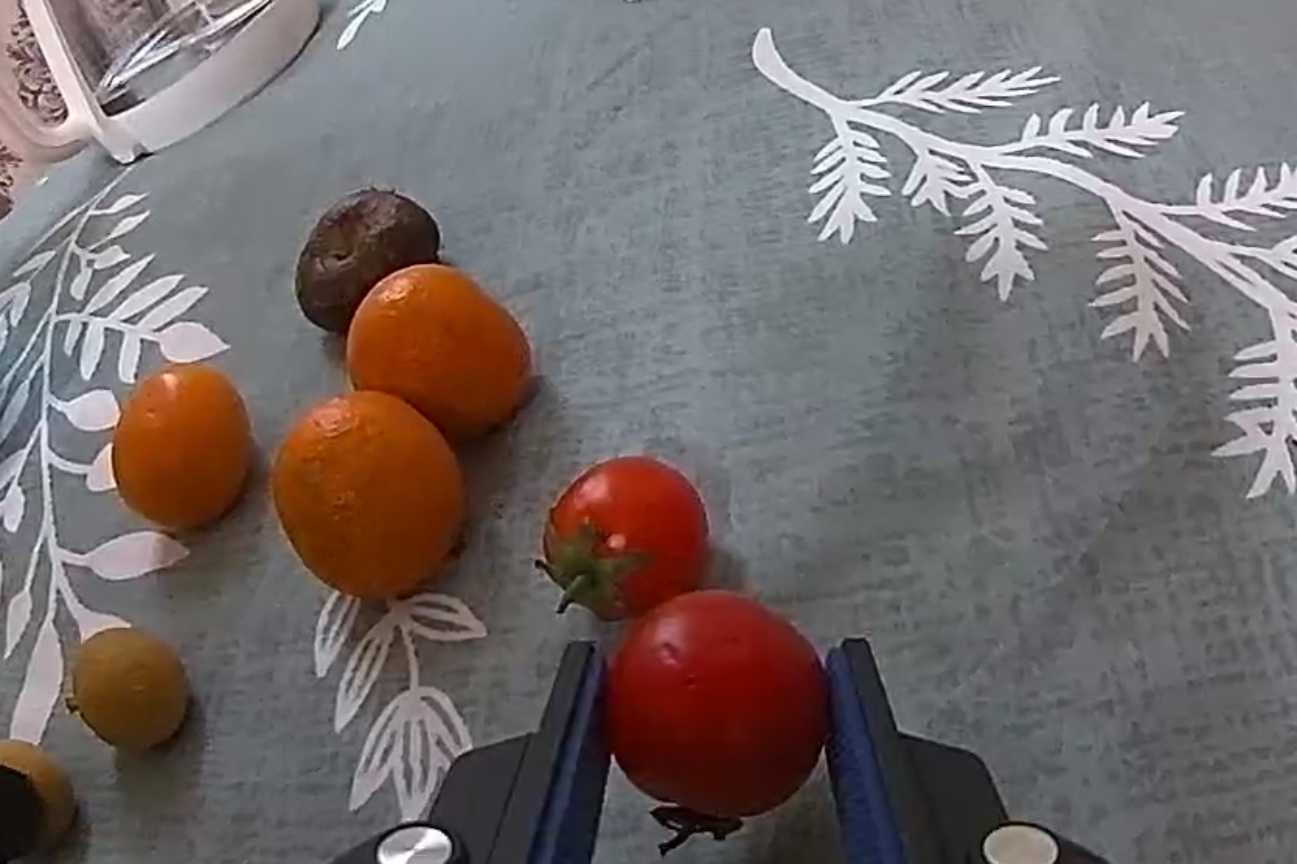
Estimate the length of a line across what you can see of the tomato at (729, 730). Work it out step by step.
Physical size ≈ 3.0 cm
Opposite edges: (662, 603), (772, 812)
Size in pixels = sqrt((772 - 662)^2 + (812 - 603)^2) = 236 px
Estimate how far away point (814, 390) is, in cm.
18.4
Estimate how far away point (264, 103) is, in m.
0.401
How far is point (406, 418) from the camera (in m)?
0.172
